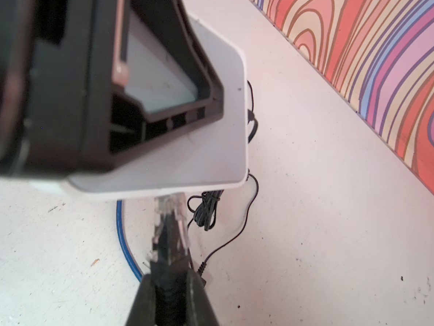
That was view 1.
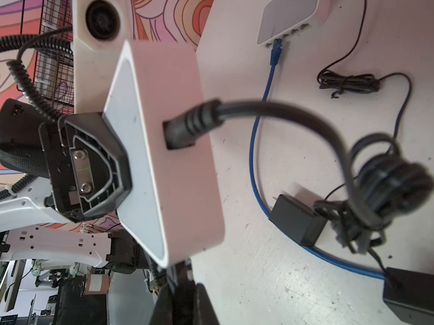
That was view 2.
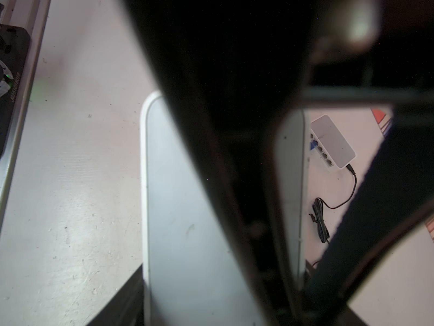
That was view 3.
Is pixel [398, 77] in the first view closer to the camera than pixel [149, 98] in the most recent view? no
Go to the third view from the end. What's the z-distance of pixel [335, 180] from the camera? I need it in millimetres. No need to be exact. about 437 millimeters
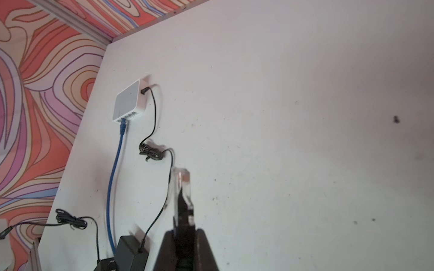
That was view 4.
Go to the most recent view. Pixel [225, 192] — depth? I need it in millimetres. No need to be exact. about 245 millimeters
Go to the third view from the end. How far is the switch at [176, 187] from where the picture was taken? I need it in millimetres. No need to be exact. about 67 millimeters
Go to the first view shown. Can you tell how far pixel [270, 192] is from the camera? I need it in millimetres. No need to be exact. about 370 millimeters
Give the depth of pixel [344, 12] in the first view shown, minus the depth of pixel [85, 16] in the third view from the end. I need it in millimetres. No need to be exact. 342 millimeters
